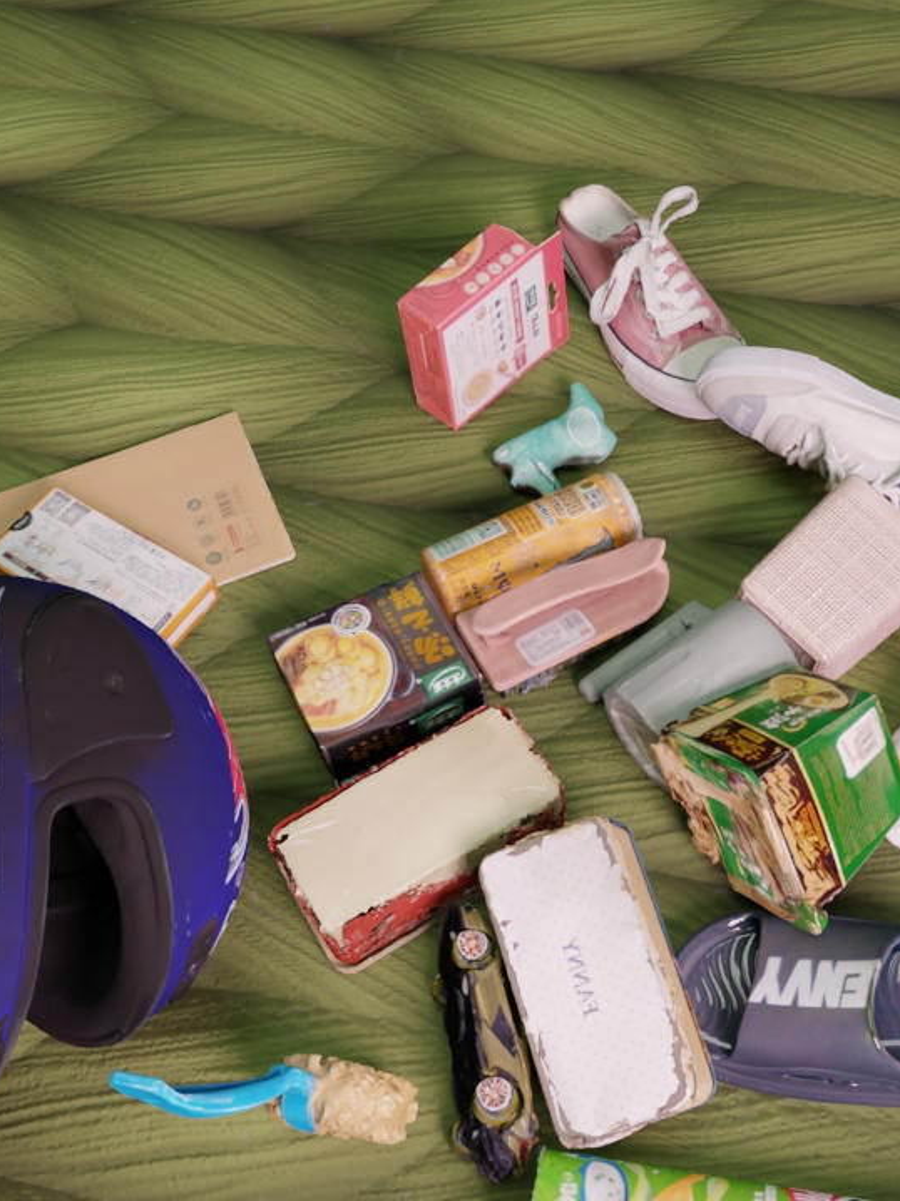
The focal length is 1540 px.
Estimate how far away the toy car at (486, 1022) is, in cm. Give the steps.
Edge pixels: (471, 895), (501, 1183)
Actual size across the view ≈ 16.3 cm
Apparent size = √((501 - 471)² + (1183 - 895)²) = 290 px
Depth = focal length × actual size / apparent size = 1540 × 16.3 / 290 = 86.6 cm
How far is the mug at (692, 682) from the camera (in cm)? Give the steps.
Edge pixels: (624, 747), (771, 621)
Actual size across the view ≈ 12.4 cm
Apparent size = √((771 - 624)² + (747 - 621)²) = 194 px
Depth = focal length × actual size / apparent size = 1540 × 12.4 / 194 = 98.4 cm
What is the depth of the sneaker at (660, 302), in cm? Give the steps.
Edge pixels: (615, 192), (683, 417)
Actual size across the view ≈ 17.8 cm
Apparent size = √((683 - 615)² + (417 - 192)²) = 235 px
Depth = focal length × actual size / apparent size = 1540 × 17.8 / 235 = 116.6 cm
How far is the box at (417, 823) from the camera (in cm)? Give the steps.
Edge pixels: (299, 908), (548, 762)
Actual size across the view ≈ 17.4 cm
Apparent size = √((548 - 299)² + (908 - 762)²) = 289 px
Depth = focal length × actual size / apparent size = 1540 × 17.4 / 289 = 92.7 cm
